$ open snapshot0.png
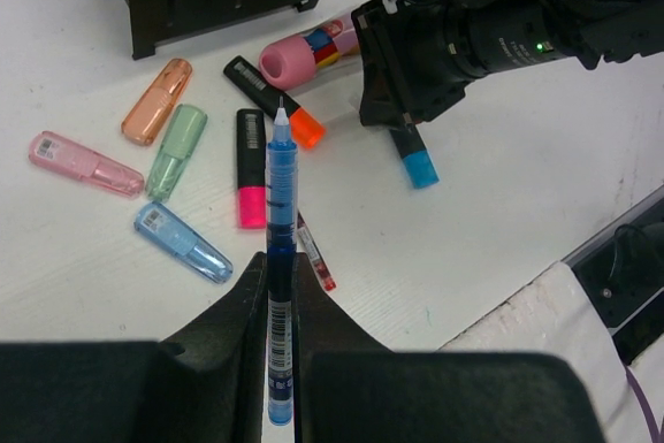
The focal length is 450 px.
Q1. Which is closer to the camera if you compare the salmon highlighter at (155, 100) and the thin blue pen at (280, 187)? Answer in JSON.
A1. {"estimate": "thin blue pen"}

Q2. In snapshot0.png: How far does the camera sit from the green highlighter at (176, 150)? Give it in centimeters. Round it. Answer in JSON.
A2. {"estimate_cm": 36}

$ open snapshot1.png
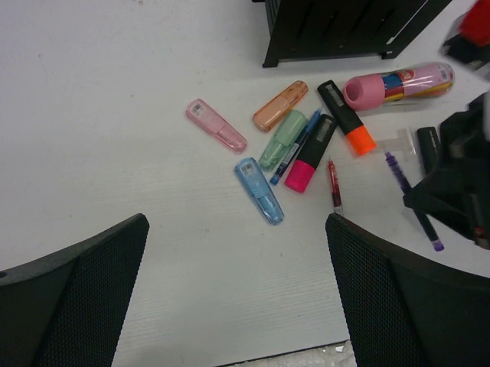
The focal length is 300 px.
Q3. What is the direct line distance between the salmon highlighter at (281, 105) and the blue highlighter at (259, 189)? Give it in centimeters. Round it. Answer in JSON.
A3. {"estimate_cm": 11}

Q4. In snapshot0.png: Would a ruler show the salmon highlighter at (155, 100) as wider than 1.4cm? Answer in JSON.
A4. {"estimate": true}

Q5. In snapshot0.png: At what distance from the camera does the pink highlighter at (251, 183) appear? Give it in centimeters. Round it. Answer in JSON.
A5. {"estimate_cm": 37}

